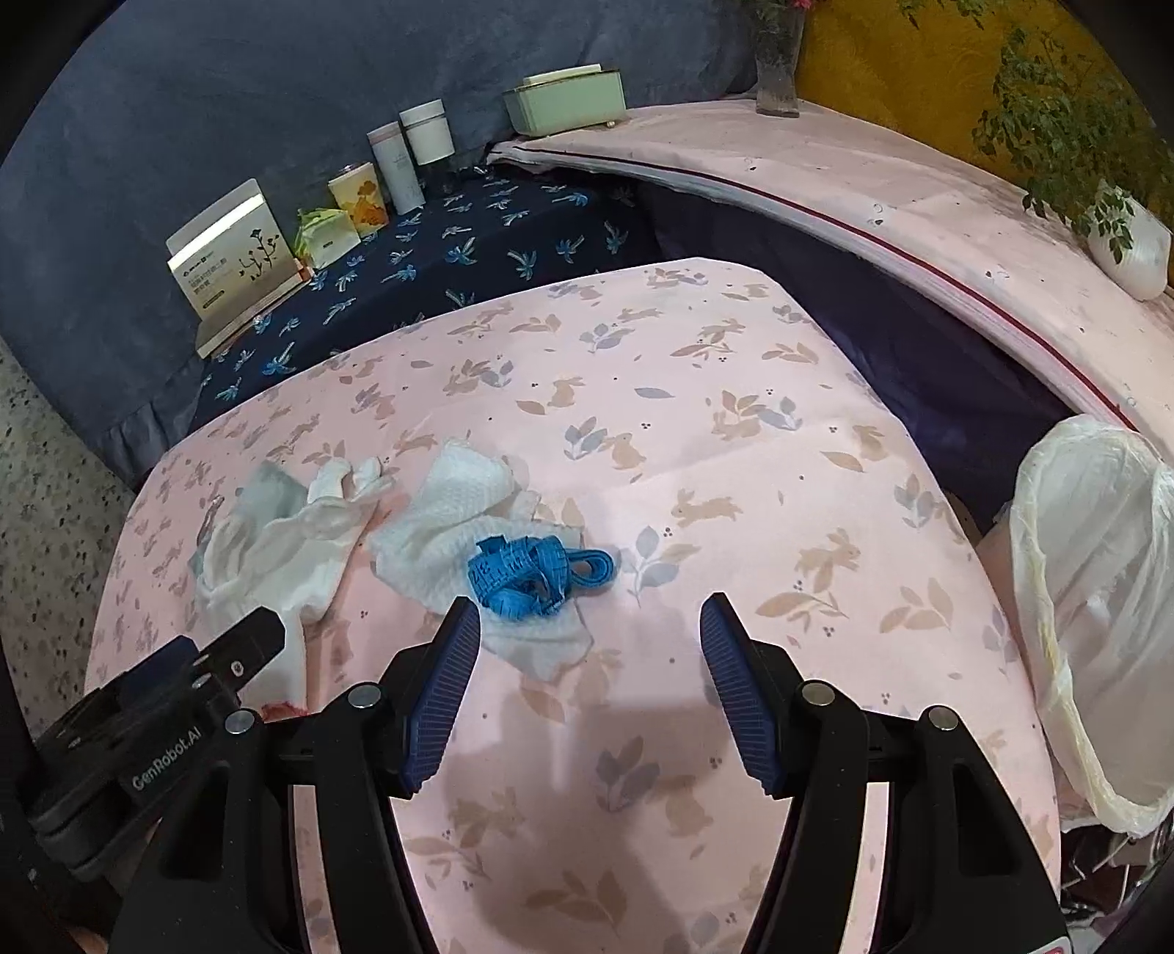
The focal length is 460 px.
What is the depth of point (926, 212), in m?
0.286
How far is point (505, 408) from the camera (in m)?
0.250
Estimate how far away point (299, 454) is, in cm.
26.3
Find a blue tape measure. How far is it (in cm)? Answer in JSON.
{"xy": [529, 569], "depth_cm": 16.0}
